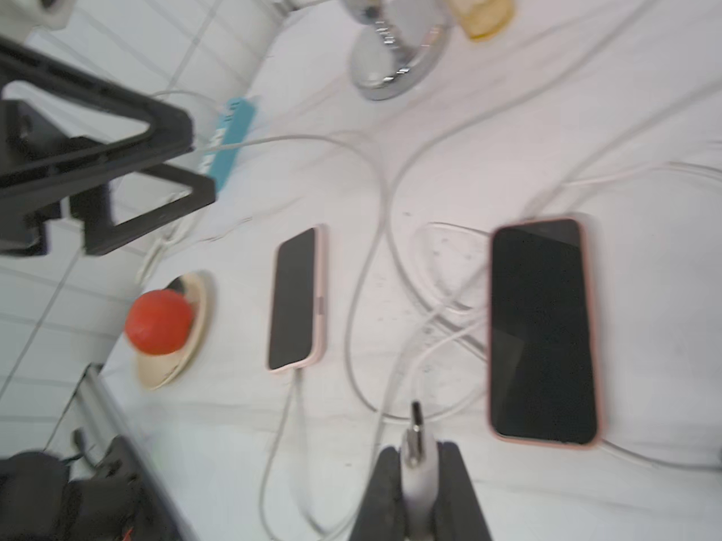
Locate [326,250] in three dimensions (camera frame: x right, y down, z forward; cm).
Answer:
(-3.7, -2.3, 46.2)

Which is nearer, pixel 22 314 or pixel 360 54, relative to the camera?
pixel 360 54

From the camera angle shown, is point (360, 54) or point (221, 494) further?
point (360, 54)

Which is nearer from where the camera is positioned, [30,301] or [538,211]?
[538,211]

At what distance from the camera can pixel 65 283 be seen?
71.4cm

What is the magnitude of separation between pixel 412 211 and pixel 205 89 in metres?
0.56

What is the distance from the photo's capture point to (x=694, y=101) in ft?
0.81

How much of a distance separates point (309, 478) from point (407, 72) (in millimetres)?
425

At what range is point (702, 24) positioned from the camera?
0.26 meters

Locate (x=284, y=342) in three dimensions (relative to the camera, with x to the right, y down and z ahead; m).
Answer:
(-0.080, 0.072, 0.441)

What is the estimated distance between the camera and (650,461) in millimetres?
207

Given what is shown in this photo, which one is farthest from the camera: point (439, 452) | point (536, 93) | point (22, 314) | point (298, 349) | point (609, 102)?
point (22, 314)

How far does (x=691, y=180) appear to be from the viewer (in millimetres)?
233

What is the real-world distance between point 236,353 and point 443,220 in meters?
0.30

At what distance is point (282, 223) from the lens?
53.9 centimetres

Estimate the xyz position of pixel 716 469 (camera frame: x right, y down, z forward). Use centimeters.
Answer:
(19.6, 10.3, 18.8)

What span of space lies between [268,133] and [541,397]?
1.884ft

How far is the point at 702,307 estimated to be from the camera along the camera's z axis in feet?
0.69

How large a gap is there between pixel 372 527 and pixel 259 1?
91.0cm

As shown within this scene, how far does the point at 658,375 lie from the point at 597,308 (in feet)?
0.17

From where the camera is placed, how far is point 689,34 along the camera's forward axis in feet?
0.86

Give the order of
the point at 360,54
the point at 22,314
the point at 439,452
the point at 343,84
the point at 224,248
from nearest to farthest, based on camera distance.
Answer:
1. the point at 439,452
2. the point at 360,54
3. the point at 343,84
4. the point at 224,248
5. the point at 22,314

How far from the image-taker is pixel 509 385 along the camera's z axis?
10.30 inches
